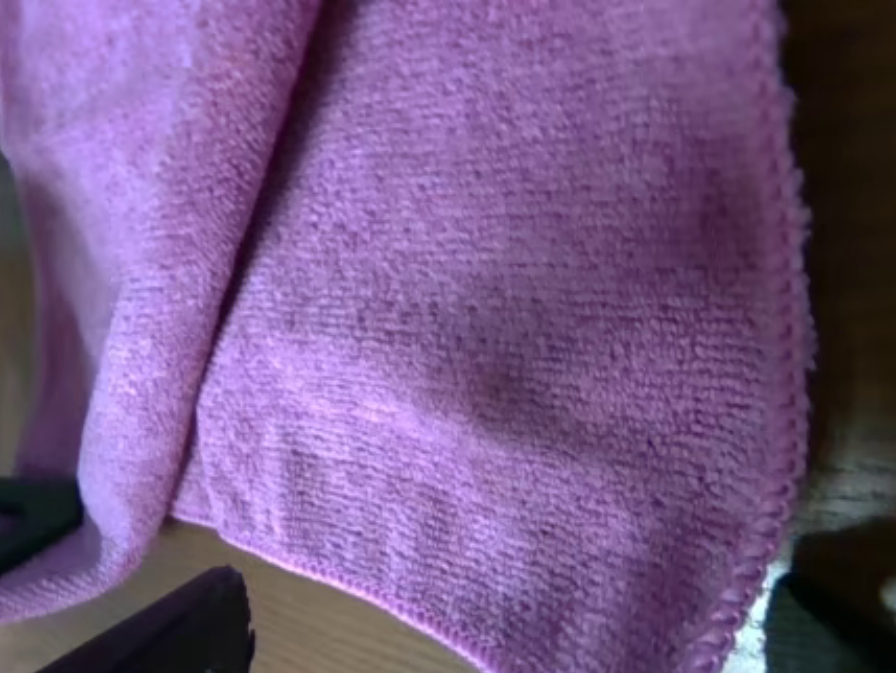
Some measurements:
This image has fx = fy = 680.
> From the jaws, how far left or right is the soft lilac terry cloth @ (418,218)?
Roughly 0.015 m left.
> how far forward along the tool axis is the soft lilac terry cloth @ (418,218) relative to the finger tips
Around 0.046 m forward.
